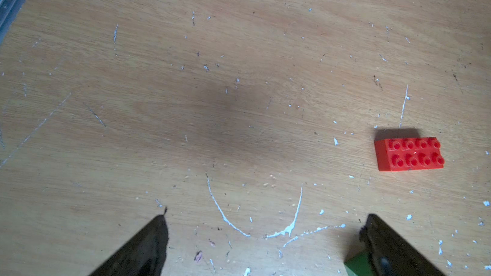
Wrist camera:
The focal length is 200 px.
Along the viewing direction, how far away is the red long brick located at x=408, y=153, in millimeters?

The camera sees the red long brick located at x=408, y=153 at a depth of 221 mm.

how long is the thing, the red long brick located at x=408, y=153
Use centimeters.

The longest side of the red long brick located at x=408, y=153 is approximately 6.9 cm.

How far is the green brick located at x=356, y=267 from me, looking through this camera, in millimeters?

Looking through the camera, the green brick located at x=356, y=267 is about 191 mm away.

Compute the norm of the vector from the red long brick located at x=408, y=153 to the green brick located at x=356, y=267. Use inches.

The real-world distance between the red long brick located at x=408, y=153 and the green brick located at x=356, y=267 is approximately 4.8 in.

